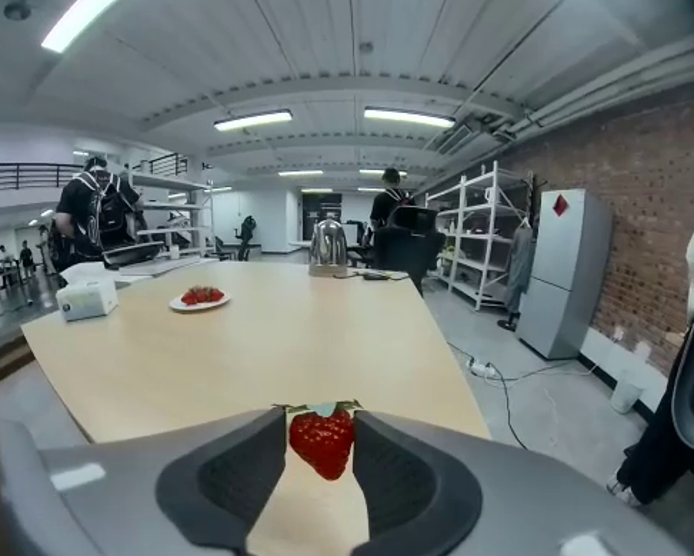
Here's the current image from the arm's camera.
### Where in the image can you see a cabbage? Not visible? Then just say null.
null

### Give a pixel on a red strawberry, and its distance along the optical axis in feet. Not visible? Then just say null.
(322, 448), 0.3 ft

